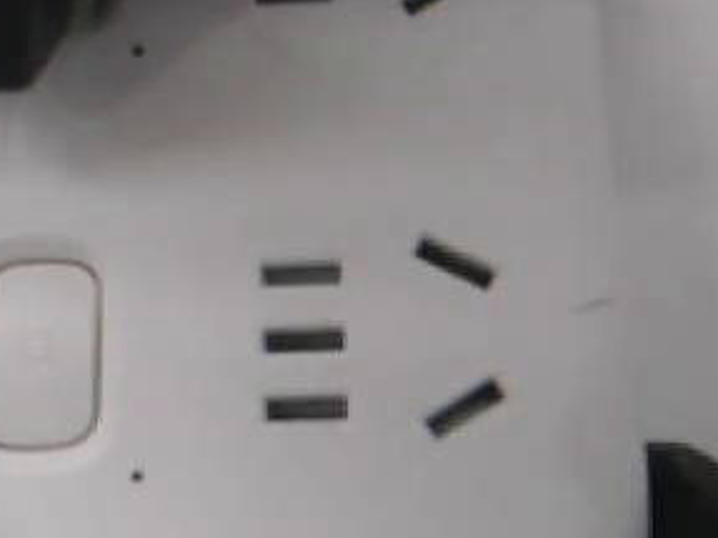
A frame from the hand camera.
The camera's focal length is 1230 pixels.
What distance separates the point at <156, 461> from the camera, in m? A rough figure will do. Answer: 0.11 m
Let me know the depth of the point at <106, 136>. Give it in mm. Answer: 114 mm
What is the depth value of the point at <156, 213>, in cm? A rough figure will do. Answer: 11 cm
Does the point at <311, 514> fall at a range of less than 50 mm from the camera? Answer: no
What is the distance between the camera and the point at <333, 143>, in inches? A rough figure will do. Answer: 5 in
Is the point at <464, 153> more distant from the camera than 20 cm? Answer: no
